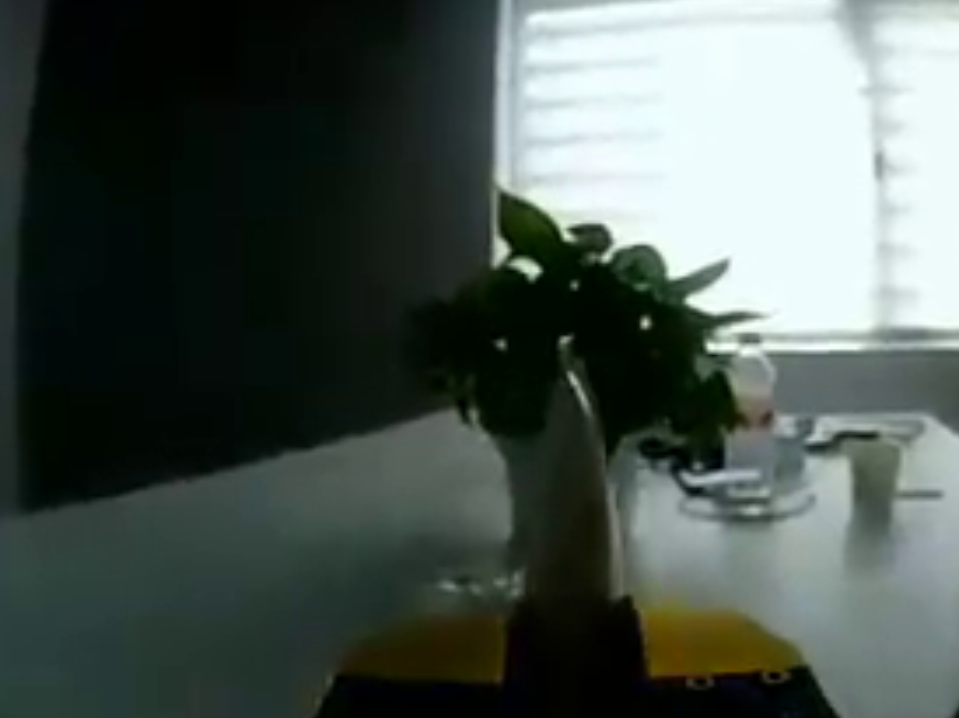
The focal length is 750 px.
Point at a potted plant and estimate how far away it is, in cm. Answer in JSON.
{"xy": [572, 295], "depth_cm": 78.4}
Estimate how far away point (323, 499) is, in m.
0.932
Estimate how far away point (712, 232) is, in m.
2.288
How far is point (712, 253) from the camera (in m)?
2.281
